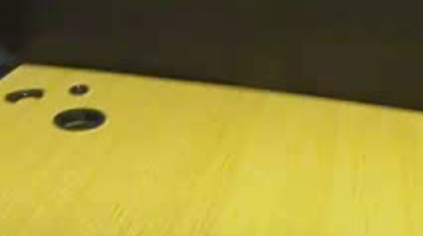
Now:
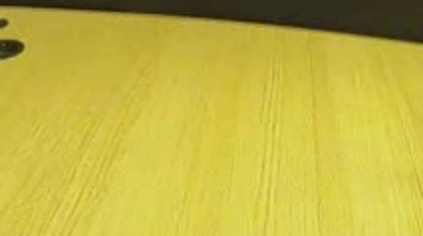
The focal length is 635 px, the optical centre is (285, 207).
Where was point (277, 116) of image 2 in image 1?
[369, 200]
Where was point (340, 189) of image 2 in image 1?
out of view
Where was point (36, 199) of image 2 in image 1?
out of view
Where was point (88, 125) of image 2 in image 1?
[175, 204]
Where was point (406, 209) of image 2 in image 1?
out of view
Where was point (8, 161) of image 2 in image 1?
out of view
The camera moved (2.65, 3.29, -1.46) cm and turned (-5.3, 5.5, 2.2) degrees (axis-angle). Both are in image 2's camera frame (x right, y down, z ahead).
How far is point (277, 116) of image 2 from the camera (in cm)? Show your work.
In image 1: (369, 200)
Lens distortion: too large to triangulate
Depth ≈ 56.1 cm
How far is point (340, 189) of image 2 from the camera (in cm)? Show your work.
In image 1: out of view, so can't triangulate
Depth ≈ 48.1 cm
